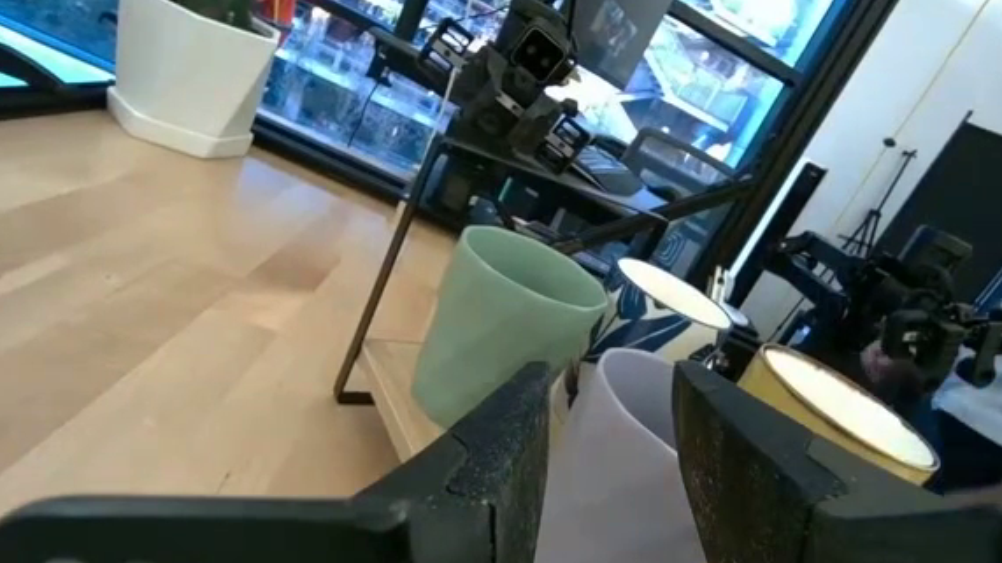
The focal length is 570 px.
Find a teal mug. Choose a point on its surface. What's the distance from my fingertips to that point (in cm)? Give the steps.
Where the fingertips would meet: pixel (608, 382), depth ≈ 11.0 cm
Teal mug: pixel (522, 300), depth ≈ 28.2 cm
Ahead = object depth - fingertip depth = 28.2 - 11.0 = 17.2 cm
Right of the fingertips ≈ -2.7 cm
Down from the fingertips ≈ -1.0 cm
Total distance = √(ahead² + right² + down²) = √(17.2² + (-2.7)² + (-1.0)²) = 17.4 cm
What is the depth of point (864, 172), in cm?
288.0
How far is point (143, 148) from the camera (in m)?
0.569
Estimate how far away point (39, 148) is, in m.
0.475
